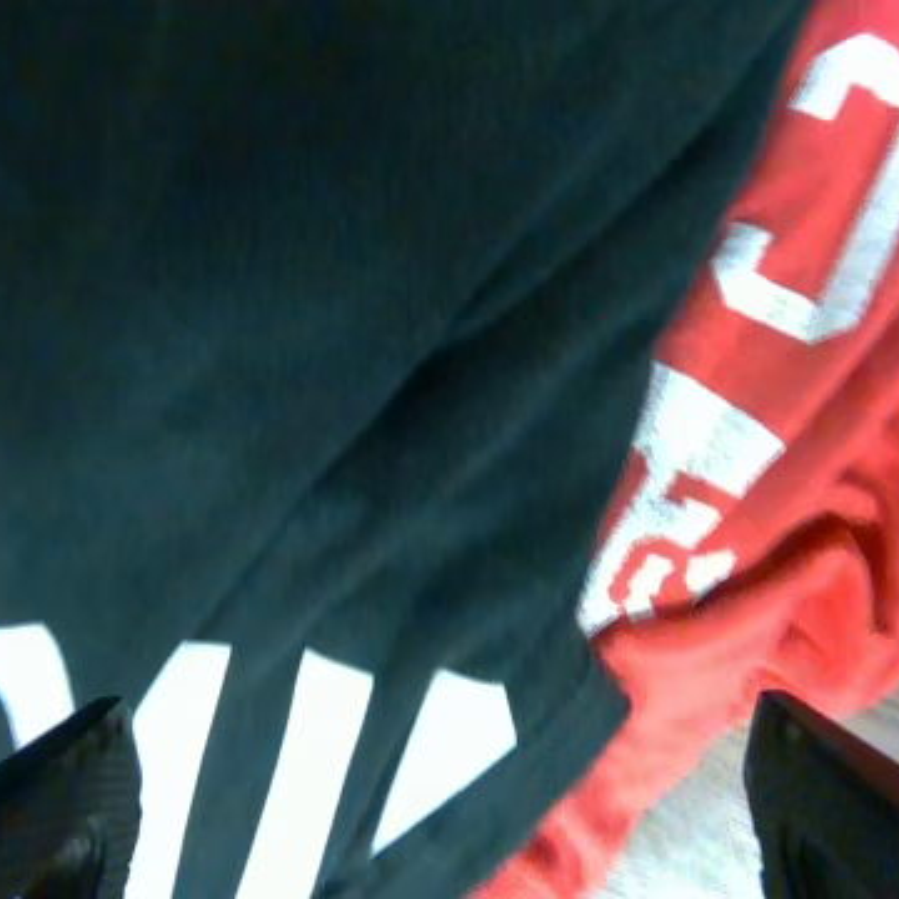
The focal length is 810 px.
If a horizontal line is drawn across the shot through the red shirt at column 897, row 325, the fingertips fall below it.
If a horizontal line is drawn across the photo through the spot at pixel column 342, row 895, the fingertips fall above it.
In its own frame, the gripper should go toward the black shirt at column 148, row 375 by 50 millimetres left and 24 millimetres up.
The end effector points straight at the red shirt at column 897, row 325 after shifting 83 millimetres right and 28 millimetres up.
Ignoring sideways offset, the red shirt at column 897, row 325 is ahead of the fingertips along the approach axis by 73 millimetres.
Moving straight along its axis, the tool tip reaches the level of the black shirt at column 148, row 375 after 57 millimetres.
